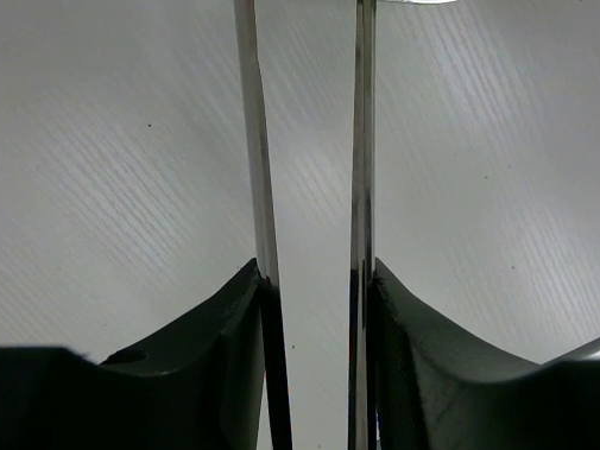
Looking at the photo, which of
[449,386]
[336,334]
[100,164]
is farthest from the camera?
[336,334]

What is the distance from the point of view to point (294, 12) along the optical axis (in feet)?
0.633

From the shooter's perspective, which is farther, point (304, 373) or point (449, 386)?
point (304, 373)

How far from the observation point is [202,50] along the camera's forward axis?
198 millimetres

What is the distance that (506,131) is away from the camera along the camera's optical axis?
22.4cm

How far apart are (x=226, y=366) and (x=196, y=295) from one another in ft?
0.575

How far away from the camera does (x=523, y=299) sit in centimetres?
27.3

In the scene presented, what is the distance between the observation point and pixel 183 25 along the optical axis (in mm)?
193

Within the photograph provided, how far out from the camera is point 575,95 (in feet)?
0.717

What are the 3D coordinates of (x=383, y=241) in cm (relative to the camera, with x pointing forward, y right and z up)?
(24.7, 4.4, -0.9)

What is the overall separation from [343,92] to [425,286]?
12.1 cm

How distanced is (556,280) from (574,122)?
9.6 centimetres

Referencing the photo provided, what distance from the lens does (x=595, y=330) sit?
11.41 inches

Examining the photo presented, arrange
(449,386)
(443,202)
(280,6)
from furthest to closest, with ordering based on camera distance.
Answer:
(443,202)
(280,6)
(449,386)

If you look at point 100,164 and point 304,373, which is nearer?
point 100,164

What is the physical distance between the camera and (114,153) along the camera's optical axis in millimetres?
215

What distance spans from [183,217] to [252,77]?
77 mm

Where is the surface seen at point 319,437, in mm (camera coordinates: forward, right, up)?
(312, 13, -141)

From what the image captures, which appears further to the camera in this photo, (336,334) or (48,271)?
(336,334)

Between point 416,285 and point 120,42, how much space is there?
0.632ft

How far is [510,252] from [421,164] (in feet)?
0.259

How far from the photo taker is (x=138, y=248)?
23.8 cm

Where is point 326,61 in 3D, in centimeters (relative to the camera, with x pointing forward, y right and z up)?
(20.3, 1.2, 7.3)
